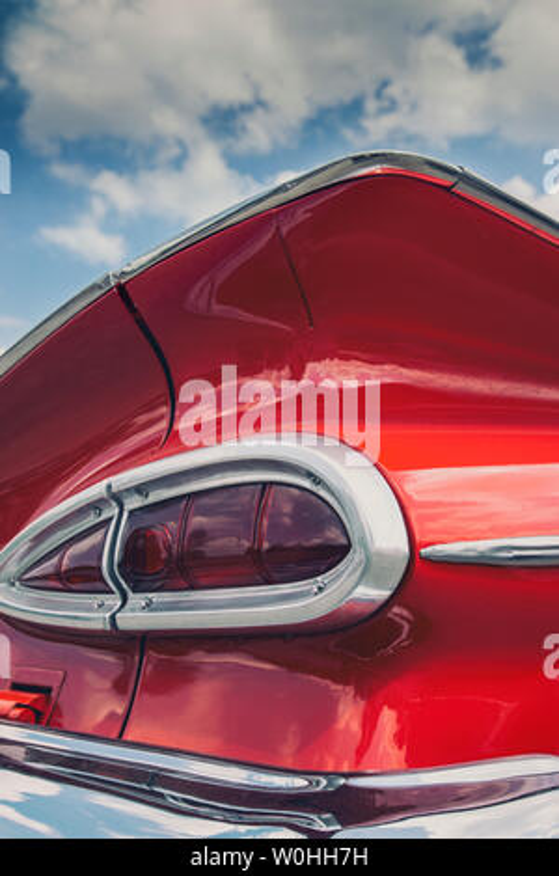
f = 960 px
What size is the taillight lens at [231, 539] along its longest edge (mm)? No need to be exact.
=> 250
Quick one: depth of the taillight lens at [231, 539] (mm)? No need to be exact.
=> 1088
